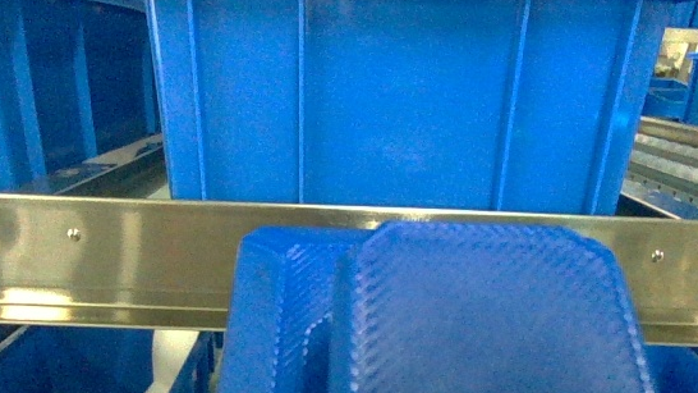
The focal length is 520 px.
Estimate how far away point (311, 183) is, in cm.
34.6
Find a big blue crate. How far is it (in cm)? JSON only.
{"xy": [324, 80], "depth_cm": 31.8}
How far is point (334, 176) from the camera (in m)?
0.345
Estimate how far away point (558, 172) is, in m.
0.346
